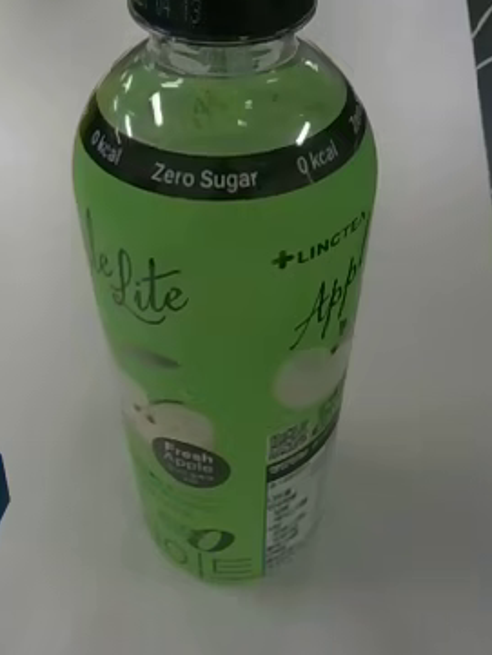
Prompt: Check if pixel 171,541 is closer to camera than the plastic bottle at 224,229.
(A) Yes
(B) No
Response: B

